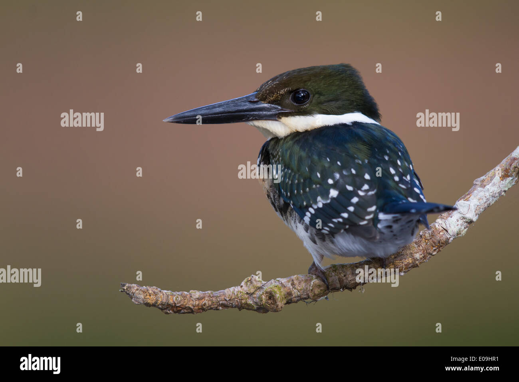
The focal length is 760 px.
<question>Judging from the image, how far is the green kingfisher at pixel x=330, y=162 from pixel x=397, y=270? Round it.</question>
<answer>2 inches</answer>
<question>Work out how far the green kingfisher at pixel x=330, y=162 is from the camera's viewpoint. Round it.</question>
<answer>13 inches</answer>
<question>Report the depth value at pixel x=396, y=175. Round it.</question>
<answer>13 inches</answer>
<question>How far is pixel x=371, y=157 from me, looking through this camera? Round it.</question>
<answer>13 inches</answer>
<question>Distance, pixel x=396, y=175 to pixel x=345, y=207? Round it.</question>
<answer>1 inch</answer>
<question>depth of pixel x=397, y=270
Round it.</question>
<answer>13 inches</answer>
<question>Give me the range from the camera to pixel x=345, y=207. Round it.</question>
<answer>13 inches</answer>
